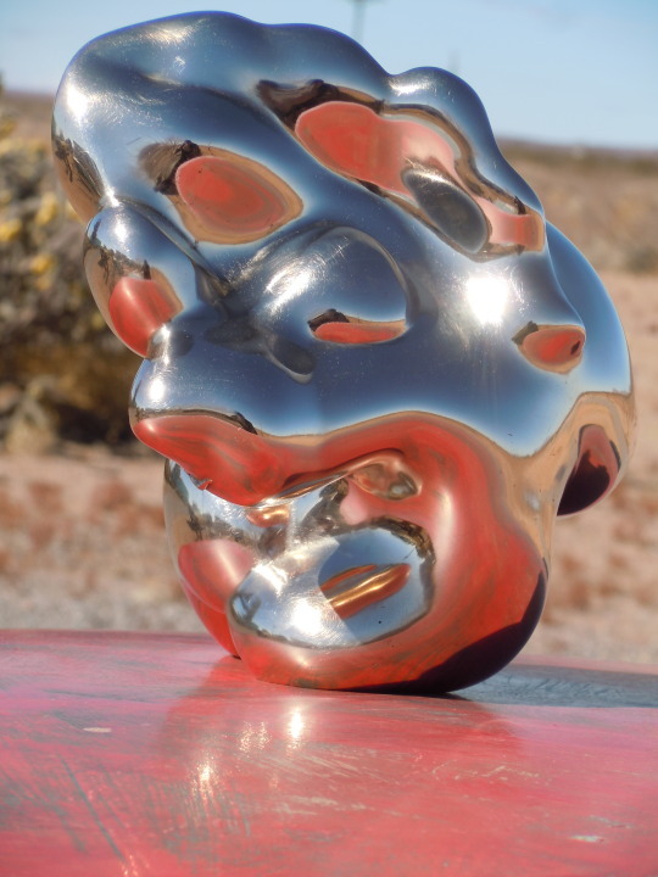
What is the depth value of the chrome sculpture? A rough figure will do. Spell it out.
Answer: Fifty-six centimetres.
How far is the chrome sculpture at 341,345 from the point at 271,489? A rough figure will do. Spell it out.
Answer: Five centimetres.
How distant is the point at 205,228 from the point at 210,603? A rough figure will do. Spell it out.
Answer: Twelve centimetres.
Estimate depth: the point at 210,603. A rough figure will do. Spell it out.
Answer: Sixty-two centimetres.
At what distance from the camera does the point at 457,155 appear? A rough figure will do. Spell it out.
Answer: Fifty-eight centimetres.
